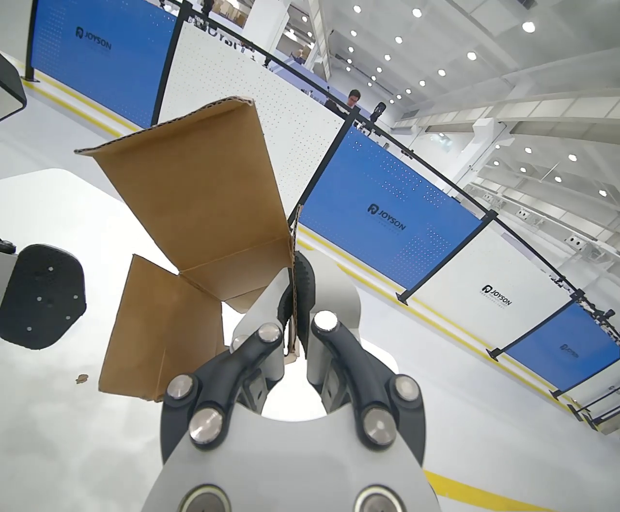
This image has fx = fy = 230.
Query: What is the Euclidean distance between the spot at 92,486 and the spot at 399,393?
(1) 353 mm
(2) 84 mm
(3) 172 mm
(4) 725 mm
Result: (1) 353 mm
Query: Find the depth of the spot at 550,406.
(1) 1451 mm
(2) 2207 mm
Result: (2) 2207 mm
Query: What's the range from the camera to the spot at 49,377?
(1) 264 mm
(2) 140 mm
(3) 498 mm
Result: (1) 264 mm
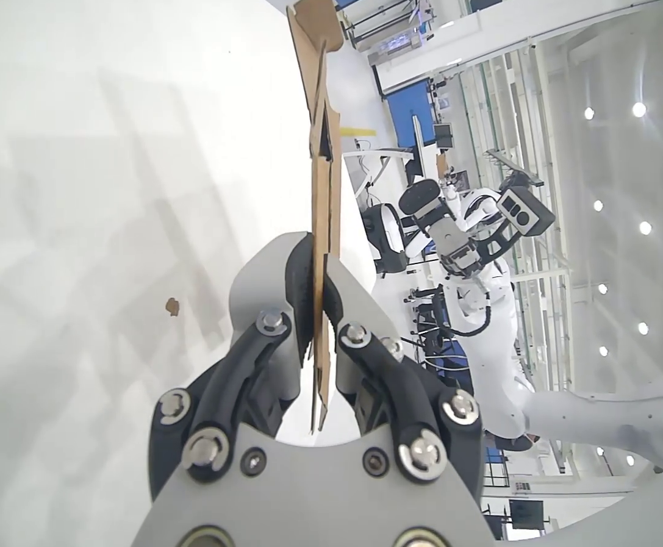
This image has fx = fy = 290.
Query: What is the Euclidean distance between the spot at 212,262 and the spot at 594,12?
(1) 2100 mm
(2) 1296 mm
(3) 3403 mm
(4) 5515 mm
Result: (4) 5515 mm
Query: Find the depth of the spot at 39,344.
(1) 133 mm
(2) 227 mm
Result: (1) 133 mm
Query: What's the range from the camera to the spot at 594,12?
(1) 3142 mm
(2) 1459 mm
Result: (1) 3142 mm
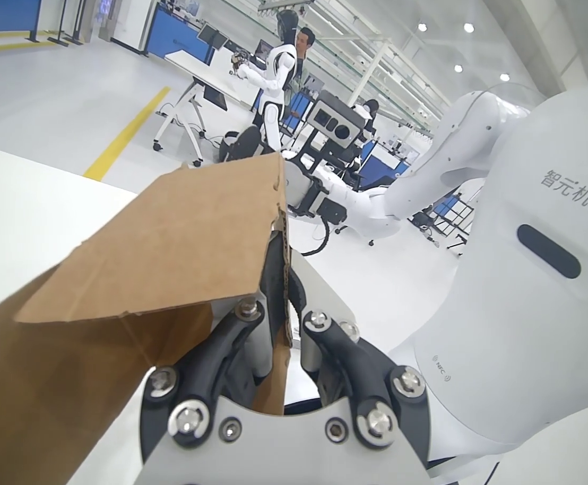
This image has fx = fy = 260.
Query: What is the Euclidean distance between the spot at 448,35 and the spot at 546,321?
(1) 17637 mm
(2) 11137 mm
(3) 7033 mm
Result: (3) 7033 mm
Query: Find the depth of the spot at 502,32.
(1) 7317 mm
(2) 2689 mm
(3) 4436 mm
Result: (3) 4436 mm
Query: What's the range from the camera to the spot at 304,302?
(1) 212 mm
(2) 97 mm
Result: (2) 97 mm
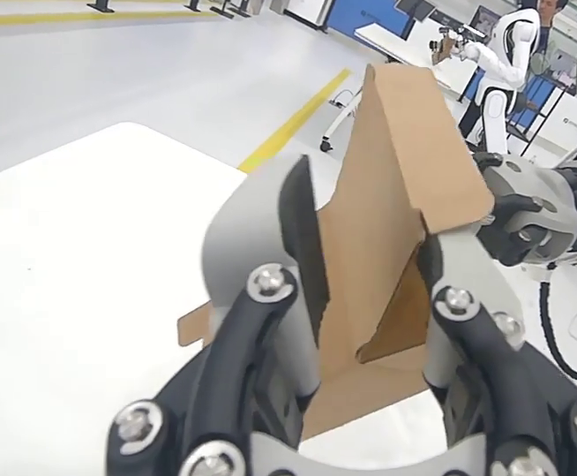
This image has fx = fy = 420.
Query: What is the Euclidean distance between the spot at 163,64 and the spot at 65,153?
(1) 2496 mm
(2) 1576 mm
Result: (1) 2496 mm
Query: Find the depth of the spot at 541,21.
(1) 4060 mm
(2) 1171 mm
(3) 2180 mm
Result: (3) 2180 mm
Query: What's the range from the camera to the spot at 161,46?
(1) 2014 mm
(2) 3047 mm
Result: (2) 3047 mm
